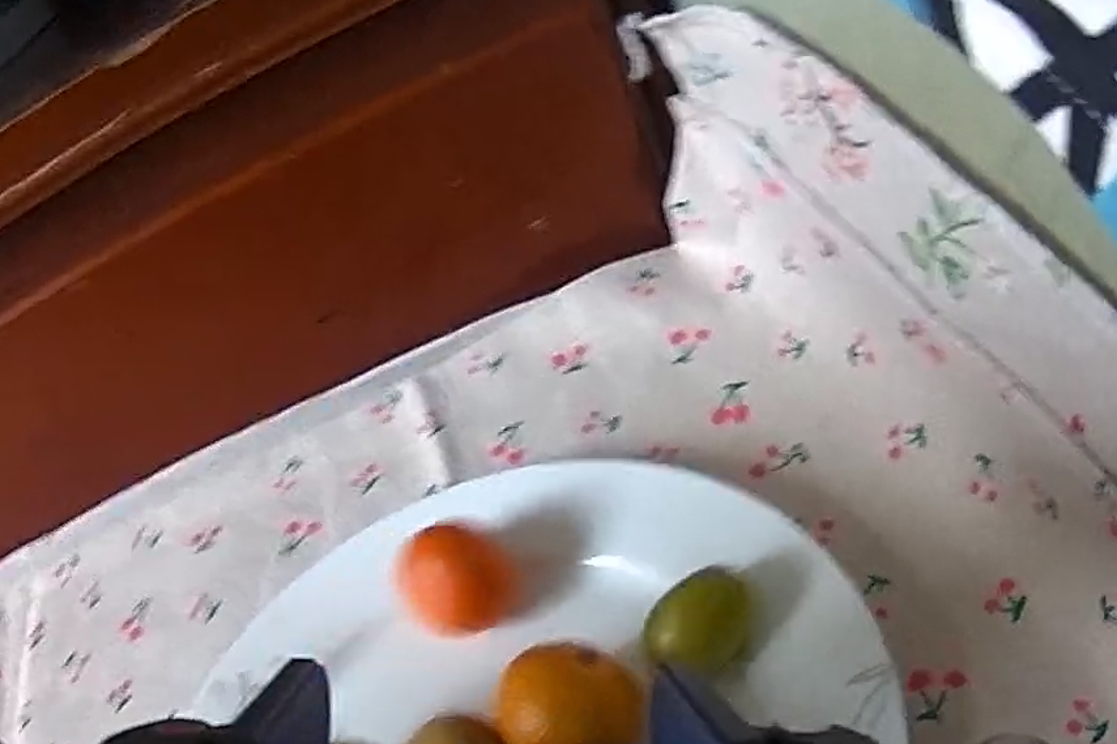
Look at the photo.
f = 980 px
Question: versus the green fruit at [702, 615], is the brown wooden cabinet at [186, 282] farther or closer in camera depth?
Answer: farther

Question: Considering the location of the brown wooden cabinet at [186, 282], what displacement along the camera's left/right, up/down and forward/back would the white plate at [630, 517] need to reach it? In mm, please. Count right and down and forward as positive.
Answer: (-151, -81, 66)

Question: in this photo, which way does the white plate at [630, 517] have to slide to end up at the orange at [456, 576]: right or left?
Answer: left

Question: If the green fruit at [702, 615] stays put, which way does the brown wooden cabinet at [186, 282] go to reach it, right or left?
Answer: right

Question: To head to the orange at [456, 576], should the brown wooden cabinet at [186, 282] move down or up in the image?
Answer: down

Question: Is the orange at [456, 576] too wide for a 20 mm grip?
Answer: yes

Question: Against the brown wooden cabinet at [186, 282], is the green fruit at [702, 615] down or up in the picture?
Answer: down

